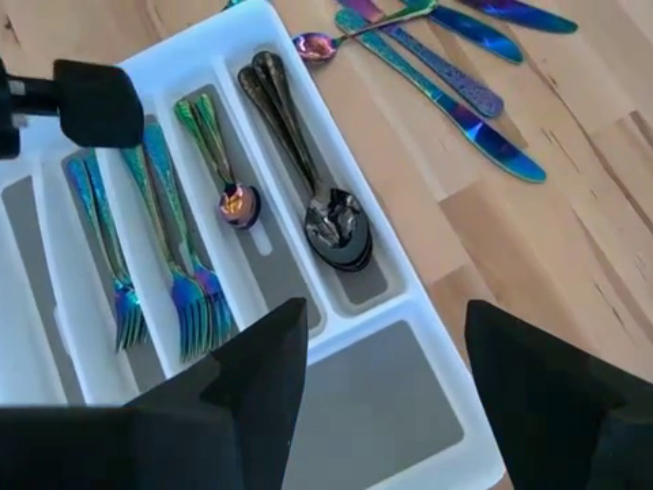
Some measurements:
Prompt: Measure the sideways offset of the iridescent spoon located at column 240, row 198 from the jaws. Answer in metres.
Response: 0.096 m left

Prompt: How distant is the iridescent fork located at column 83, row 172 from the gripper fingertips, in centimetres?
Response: 37.2 cm

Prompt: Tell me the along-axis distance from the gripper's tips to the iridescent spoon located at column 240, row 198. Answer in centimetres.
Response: 24.2 cm

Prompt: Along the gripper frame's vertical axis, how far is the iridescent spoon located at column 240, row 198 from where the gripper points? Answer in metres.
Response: 0.035 m down

